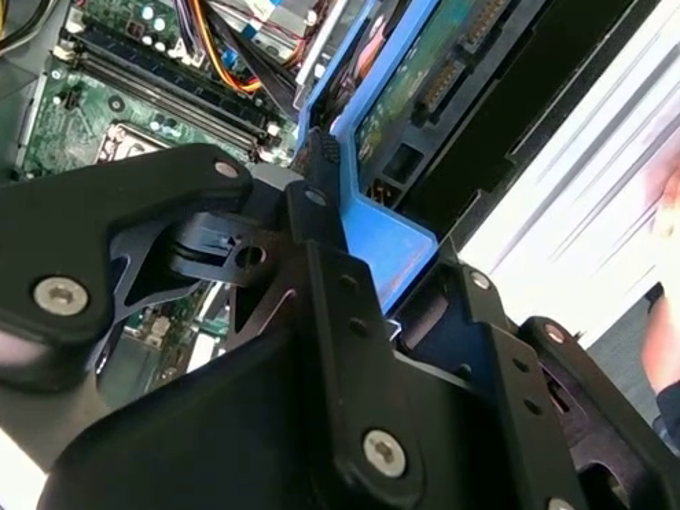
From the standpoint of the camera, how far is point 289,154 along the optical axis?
1.294ft

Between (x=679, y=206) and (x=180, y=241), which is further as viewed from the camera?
(x=679, y=206)

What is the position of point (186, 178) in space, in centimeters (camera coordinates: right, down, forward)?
(-2.9, -1.5, 10.2)

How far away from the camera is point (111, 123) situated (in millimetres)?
382

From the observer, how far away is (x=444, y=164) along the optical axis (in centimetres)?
13.8

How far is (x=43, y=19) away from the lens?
13.53 inches

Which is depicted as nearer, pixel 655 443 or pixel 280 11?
pixel 655 443

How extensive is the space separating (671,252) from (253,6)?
0.365m

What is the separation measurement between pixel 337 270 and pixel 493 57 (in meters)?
0.068

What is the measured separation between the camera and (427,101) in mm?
132

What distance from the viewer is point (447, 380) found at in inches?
3.78

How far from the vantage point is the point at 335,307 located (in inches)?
3.40

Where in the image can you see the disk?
[463, 25]

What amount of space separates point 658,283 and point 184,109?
1.434 ft

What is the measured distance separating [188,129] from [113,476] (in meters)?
0.359

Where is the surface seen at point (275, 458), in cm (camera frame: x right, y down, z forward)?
(-0.8, 2.5, 6.8)

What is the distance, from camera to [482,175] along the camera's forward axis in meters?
0.137

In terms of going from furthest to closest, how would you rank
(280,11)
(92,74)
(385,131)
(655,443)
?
(92,74)
(280,11)
(385,131)
(655,443)
